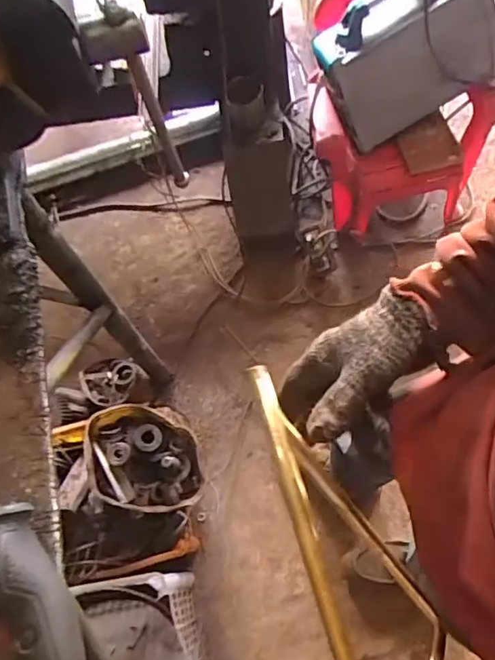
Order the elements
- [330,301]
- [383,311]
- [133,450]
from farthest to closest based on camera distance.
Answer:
1. [330,301]
2. [133,450]
3. [383,311]

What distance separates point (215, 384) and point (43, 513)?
890 millimetres

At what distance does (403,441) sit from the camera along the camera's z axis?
1.587 ft

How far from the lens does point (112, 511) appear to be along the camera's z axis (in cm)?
109.7

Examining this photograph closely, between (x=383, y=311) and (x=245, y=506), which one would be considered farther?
(x=245, y=506)

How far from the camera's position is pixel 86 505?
1093 mm

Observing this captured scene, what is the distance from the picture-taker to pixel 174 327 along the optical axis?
4.654 feet

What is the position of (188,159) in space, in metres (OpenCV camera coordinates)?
(-0.139, -0.409, 1.408)

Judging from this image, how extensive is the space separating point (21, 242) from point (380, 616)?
1040 millimetres

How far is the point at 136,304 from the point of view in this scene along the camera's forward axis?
4.634ft

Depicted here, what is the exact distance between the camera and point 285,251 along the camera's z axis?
1.434m

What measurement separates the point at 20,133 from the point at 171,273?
956 millimetres

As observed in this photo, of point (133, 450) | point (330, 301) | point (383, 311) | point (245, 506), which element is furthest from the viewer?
point (330, 301)

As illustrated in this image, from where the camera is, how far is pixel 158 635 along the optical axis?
39.29 inches

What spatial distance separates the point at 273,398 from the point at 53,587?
0.216 meters

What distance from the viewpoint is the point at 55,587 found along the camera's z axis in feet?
1.291

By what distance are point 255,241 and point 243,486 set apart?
619 millimetres

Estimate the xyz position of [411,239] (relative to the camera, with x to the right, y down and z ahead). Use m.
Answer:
(0.441, -0.235, 1.454)

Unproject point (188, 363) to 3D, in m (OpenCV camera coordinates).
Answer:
(-0.145, 0.092, 1.363)

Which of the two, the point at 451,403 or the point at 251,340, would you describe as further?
the point at 251,340

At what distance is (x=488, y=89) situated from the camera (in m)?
1.269

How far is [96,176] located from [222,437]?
0.765 meters

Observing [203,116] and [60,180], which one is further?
[60,180]
